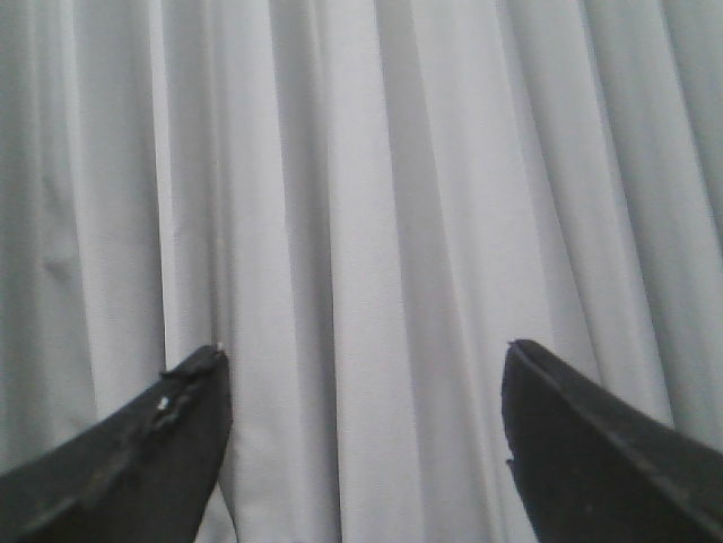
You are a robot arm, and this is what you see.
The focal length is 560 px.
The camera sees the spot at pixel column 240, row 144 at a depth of 64.3 cm.
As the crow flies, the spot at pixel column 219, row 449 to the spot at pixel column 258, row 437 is 52.9 cm.
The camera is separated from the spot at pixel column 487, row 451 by 63.4 cm.
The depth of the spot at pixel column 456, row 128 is 68.6 cm.
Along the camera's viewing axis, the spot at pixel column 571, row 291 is 65.7 cm out.
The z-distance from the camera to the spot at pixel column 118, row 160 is 61.4 cm.
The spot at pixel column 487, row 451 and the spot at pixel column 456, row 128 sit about 38.2 cm from each other.
